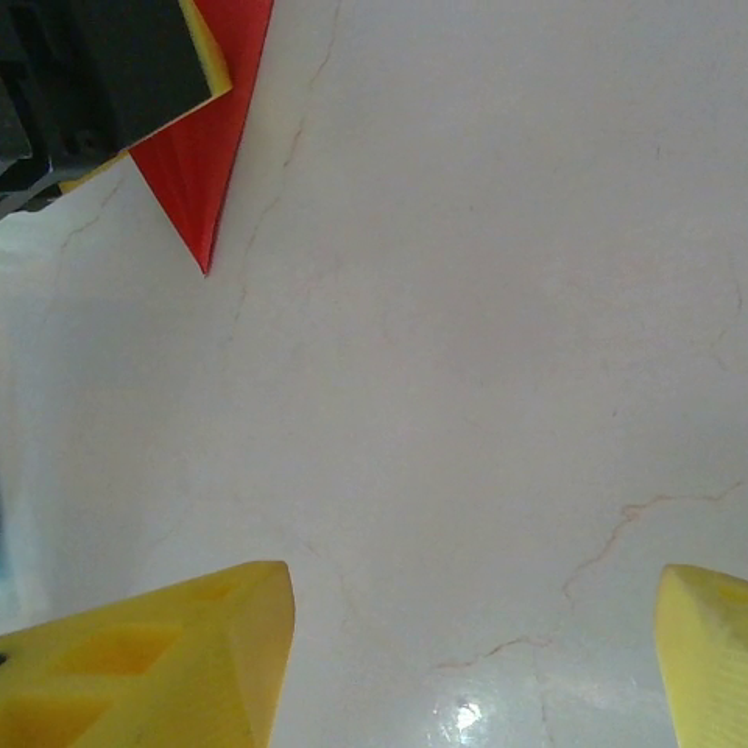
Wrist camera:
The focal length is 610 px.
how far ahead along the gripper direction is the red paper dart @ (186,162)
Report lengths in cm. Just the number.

18.9

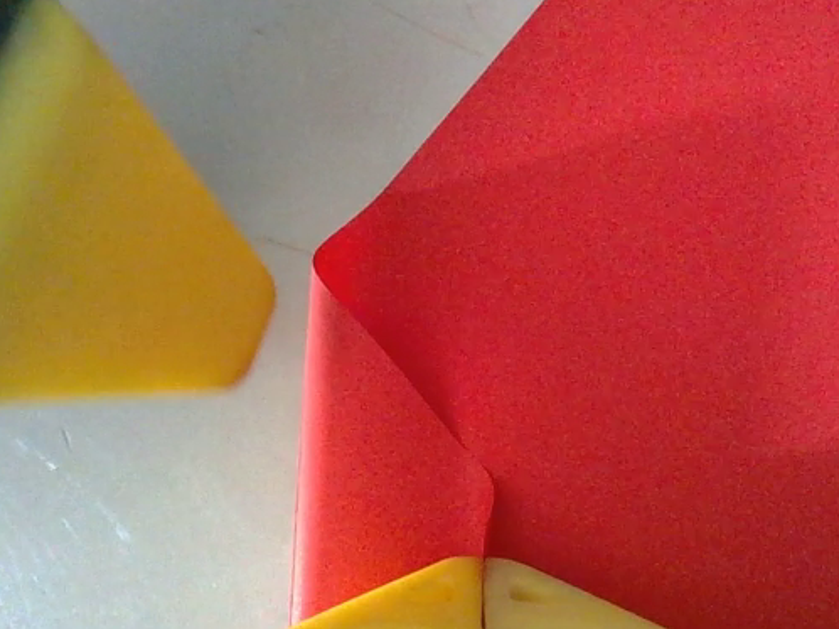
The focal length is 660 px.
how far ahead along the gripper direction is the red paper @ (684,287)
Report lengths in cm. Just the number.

2.1

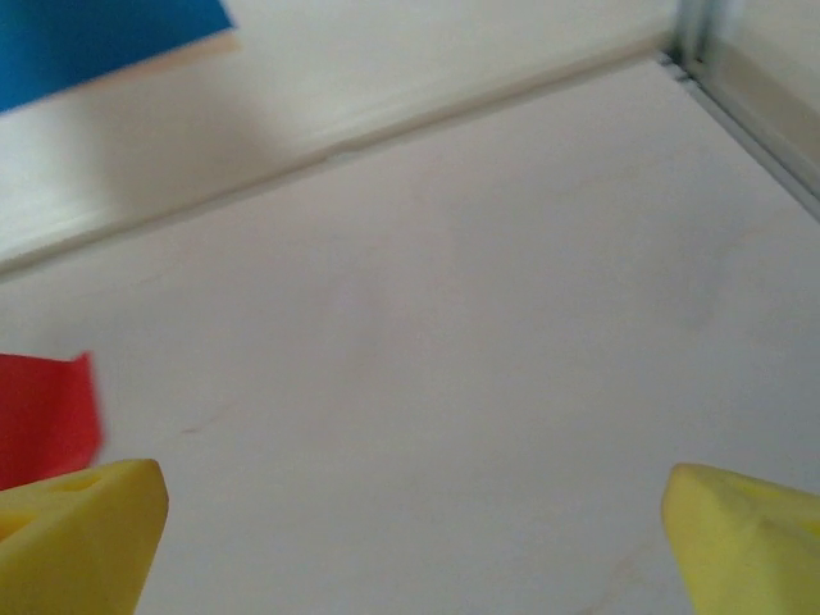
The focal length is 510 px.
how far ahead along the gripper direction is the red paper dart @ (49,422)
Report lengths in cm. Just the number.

23.0

